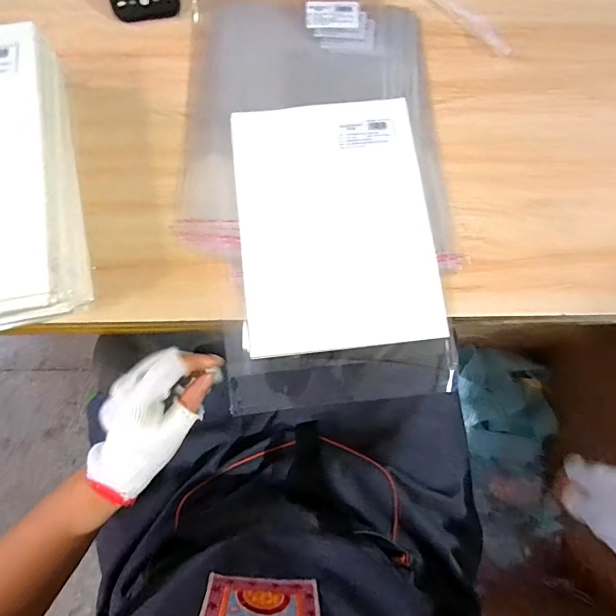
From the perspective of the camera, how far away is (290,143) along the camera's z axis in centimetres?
42.7

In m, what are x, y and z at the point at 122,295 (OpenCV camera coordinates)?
(-0.182, -0.013, 0.403)

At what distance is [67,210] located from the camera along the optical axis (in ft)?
1.25

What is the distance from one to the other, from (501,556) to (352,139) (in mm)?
1007

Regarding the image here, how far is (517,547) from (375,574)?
823mm

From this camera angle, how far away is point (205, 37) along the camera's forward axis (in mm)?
464

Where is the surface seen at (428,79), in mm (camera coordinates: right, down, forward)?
(136, -258, 465)

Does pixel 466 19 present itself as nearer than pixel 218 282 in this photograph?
No

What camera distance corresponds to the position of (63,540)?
1.117 feet

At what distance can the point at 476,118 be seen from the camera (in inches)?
18.14

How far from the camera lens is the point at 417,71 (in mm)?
457

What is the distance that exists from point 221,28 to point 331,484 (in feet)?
1.76

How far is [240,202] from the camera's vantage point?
0.41 m

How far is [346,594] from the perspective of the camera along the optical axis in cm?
30.8

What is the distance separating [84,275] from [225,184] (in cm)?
16.2

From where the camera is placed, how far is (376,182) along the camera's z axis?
0.42 meters

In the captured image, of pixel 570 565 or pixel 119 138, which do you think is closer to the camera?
pixel 119 138

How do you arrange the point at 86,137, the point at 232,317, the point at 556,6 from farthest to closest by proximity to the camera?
the point at 556,6
the point at 86,137
the point at 232,317

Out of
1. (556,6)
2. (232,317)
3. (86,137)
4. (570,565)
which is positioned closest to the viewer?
(232,317)

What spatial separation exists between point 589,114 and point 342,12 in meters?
0.30

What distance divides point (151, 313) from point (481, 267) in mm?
328

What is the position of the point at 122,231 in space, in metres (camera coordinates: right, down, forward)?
(-0.186, -0.077, 0.415)

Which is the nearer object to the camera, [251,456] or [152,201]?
[152,201]
